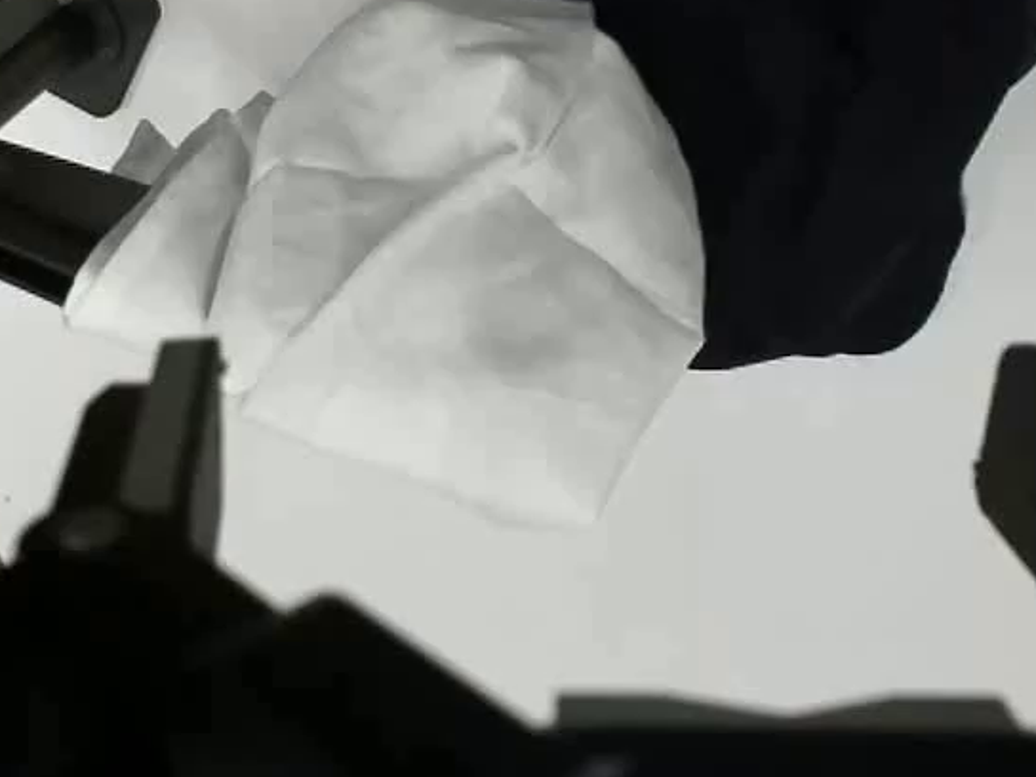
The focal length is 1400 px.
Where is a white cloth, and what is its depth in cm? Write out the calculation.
Pixel: (414, 223)
Opposite edges: (201, 127), (699, 324)
Apparent size = sqrt((699 - 201)^2 + (324 - 127)^2) = 536 px
True size ≈ 21.0 cm
Distance from the camera = focal length * true size / apparent size = 1400 * 21.0 / 536 = 54.9 cm
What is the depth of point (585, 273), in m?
0.525
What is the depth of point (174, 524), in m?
0.121
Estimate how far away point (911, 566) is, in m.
0.801
